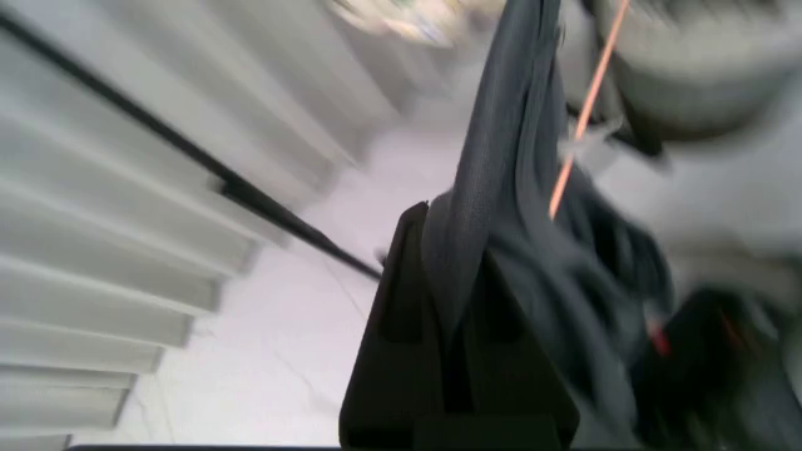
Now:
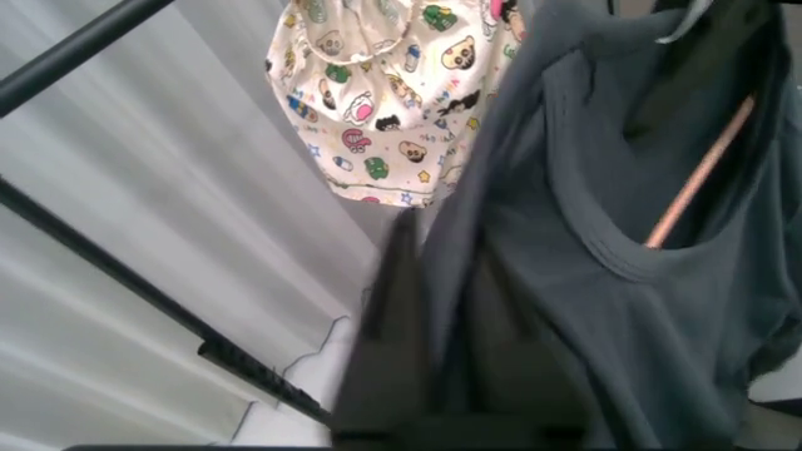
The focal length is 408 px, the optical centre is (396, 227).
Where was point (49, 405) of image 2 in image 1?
[63, 237]
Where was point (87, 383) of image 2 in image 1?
[95, 219]
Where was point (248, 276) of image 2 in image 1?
[243, 114]
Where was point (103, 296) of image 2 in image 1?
[91, 132]
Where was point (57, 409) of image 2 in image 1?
[72, 241]
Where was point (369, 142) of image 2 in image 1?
out of view
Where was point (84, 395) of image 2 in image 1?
[95, 229]
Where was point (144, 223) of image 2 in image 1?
[120, 49]
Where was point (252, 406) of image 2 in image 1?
[257, 242]
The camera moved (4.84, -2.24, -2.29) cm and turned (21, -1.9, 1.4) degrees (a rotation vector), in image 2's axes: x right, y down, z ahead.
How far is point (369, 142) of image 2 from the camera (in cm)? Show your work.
Match in image 1: out of view, so can't triangulate
Estimated depth ≈ 72.7 cm
